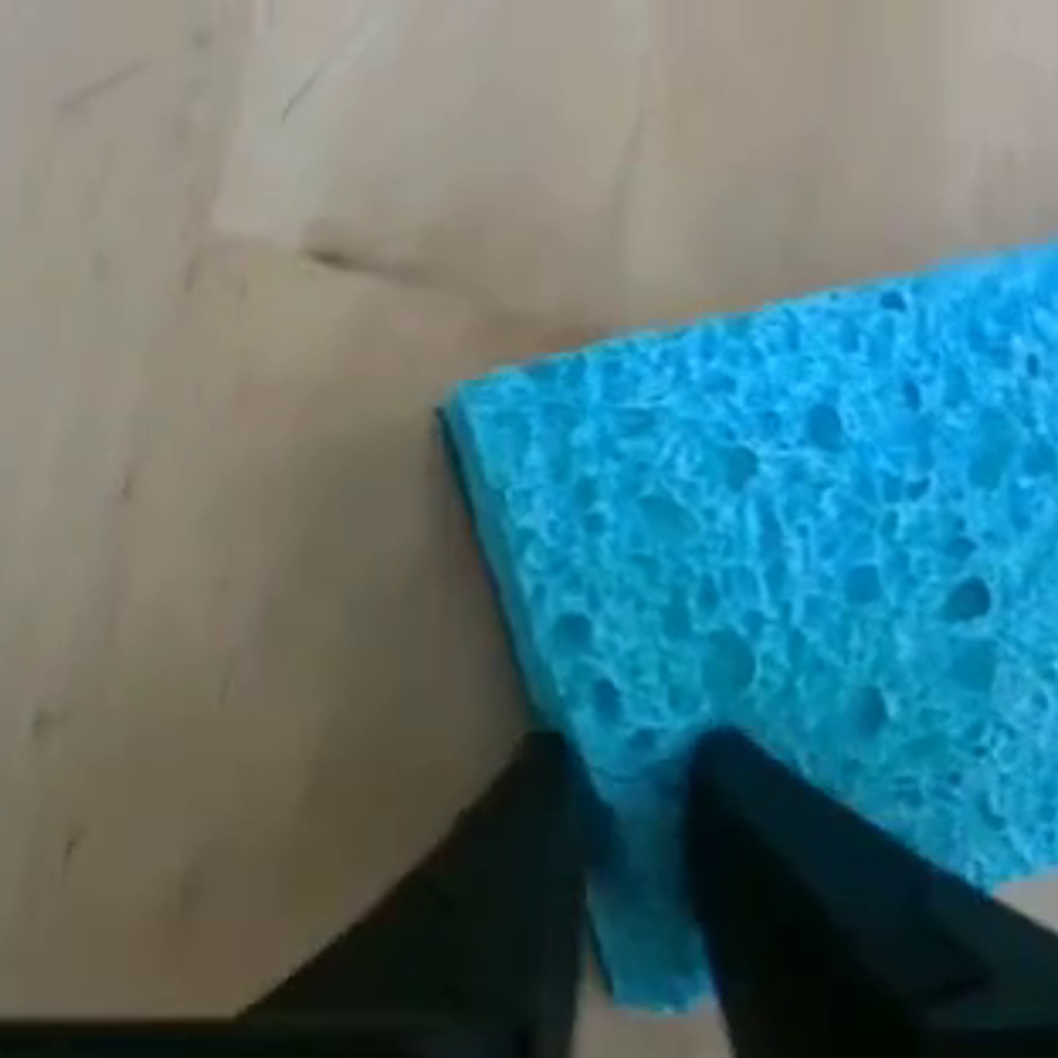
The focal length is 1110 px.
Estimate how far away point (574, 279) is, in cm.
11.6
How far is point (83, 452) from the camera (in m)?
0.100
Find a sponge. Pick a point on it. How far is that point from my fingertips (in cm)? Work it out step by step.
Where the fingertips would meet: at (660, 791), depth: about 10.9 cm
Sponge: at (964, 540), depth: about 10.8 cm
Ahead = object depth - fingertip depth = 10.8 - 10.9 = -0.1 cm
Right of the fingertips: about 3.0 cm
Down from the fingertips: about -2.5 cm
Distance = sqrt(ahead^2 + right^2 + down^2) = sqrt((-0.1)^2 + 3.0^2 + (-2.5)^2) = 3.9 cm
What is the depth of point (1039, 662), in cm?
10.8
